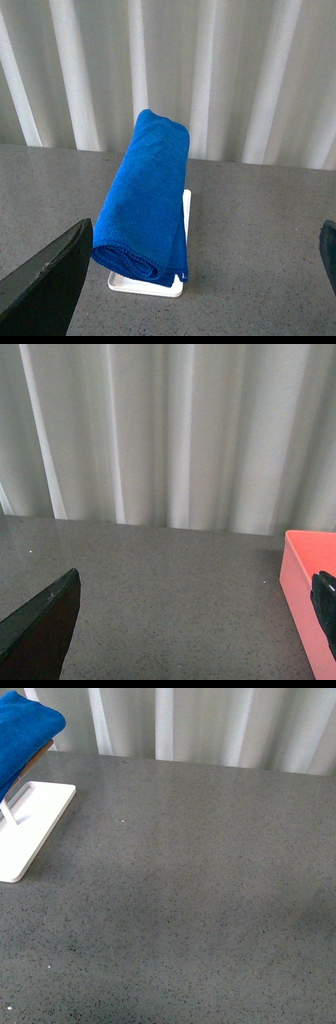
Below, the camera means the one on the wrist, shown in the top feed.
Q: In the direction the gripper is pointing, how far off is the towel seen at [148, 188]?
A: Around 8.0 in
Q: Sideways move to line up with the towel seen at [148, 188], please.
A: Left 1.8 in
